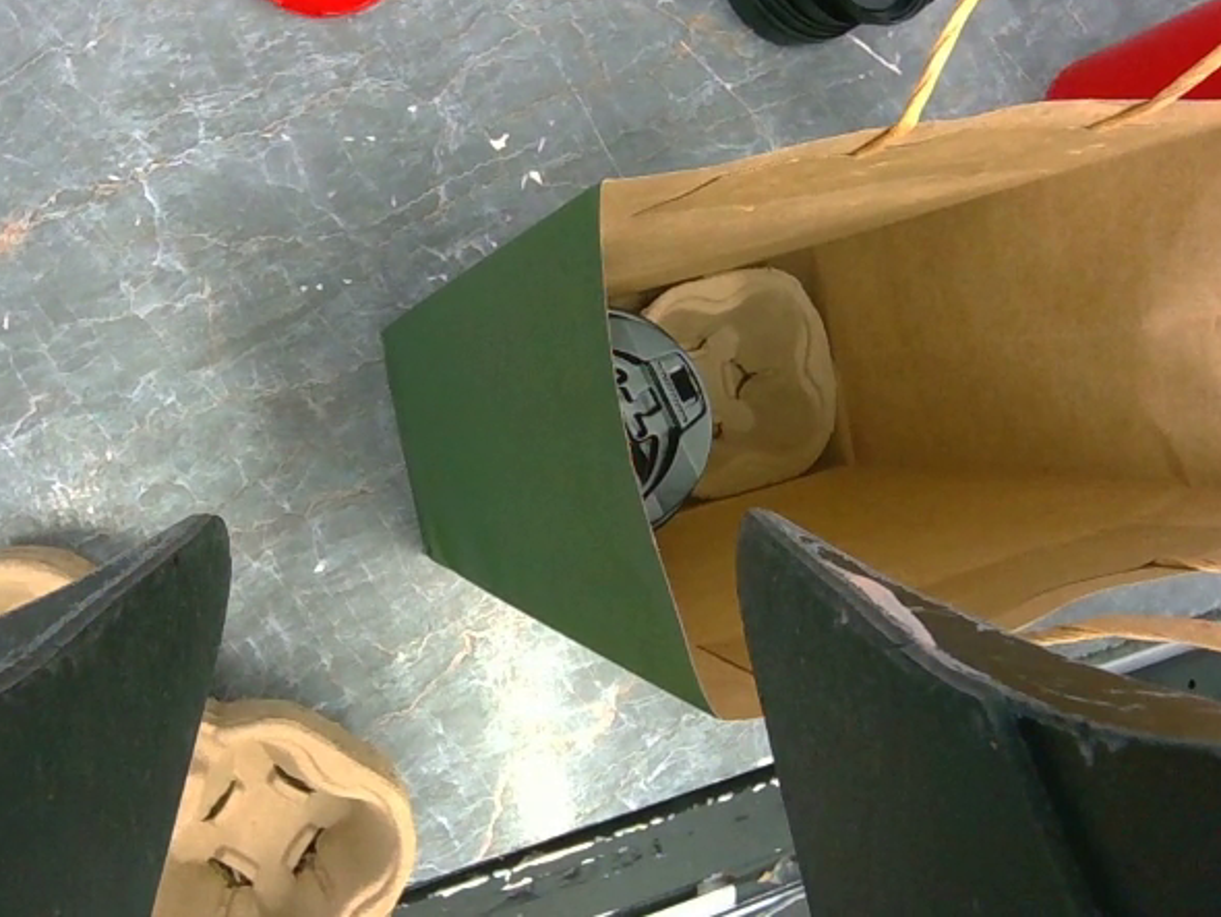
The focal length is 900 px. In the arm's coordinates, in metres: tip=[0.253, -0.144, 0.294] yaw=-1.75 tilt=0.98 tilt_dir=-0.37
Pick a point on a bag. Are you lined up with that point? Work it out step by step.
Bag: pixel (1070, 263)
Spot straight below the gripper: (317, 504)
Offset right in the picture ≈ 0.238 m
Offset up in the picture ≈ 0.083 m
Picture right, in the arm's axes = (cos(yaw), sin(yaw)) = (cos(-1.75), sin(-1.75)) = (-0.178, -0.984)
Picture up, in the arm's axes = (-sin(yaw), cos(yaw)) = (0.984, -0.178)
Move = offset right * picture right + offset up * picture up = 0.238 * (-0.178, -0.984) + 0.083 * (0.984, -0.178) = (0.039, -0.249) m
New position = tip + move = (0.253, -0.144) + (0.039, -0.249) = (0.292, -0.393) m
Distance to move = sqrt(0.039^2 + (-0.249)^2) = 0.252 m
Lined up (within 0.02 m)? 0.252 >= 0.02, so no
